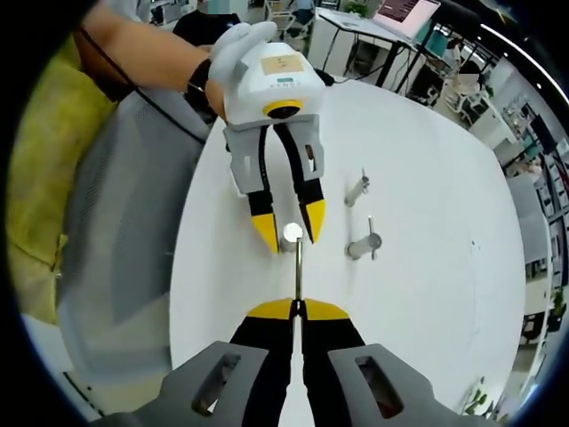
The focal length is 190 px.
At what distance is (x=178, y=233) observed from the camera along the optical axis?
0.232m

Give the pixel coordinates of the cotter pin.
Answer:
(299, 266)

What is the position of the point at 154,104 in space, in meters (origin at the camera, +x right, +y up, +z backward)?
(-0.204, 0.164, -0.181)

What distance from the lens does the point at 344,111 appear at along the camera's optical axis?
358mm

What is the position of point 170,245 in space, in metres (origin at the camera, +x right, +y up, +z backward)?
(-0.200, -0.047, -0.256)

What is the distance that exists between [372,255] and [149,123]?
0.343 meters

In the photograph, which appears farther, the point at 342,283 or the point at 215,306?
the point at 342,283

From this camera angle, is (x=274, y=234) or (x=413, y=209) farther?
(x=413, y=209)

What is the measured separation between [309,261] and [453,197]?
1.211ft

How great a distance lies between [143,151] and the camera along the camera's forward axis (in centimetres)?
19.0

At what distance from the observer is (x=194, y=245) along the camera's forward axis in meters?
0.228

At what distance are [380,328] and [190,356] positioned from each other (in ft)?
0.870

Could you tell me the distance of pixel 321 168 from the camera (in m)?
0.173

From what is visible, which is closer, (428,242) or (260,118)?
(260,118)

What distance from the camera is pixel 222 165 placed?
0.906 feet

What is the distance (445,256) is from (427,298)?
0.093 metres

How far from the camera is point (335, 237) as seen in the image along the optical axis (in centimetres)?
25.4

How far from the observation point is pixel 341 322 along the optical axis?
0.243ft
